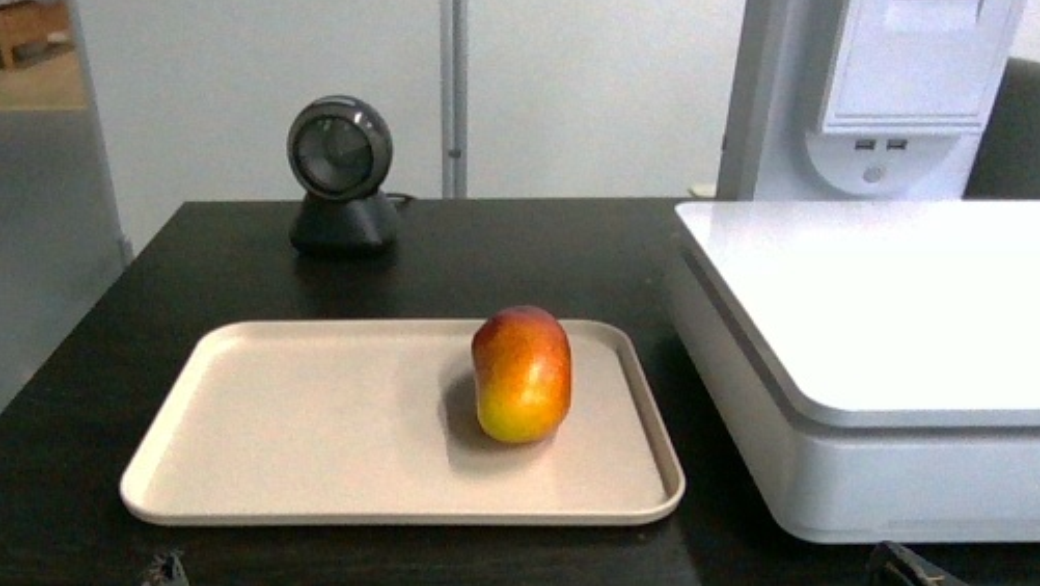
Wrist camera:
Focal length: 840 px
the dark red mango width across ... 6cm
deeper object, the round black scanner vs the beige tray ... the round black scanner
